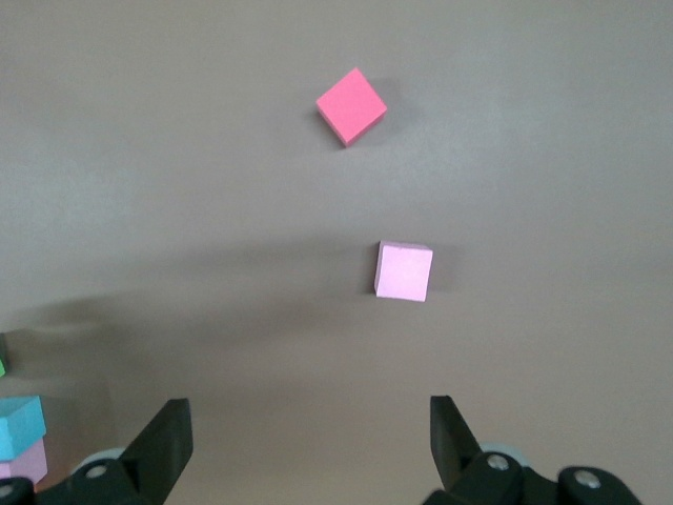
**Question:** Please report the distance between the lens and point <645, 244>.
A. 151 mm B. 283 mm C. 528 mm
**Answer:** C

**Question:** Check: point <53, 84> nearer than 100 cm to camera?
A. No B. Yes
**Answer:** B

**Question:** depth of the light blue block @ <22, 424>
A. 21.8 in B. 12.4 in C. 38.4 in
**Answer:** A

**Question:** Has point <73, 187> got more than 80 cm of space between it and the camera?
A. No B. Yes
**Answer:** A

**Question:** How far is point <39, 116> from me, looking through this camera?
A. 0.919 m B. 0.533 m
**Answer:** B

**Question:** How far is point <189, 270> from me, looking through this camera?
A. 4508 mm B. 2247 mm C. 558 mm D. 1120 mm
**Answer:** C

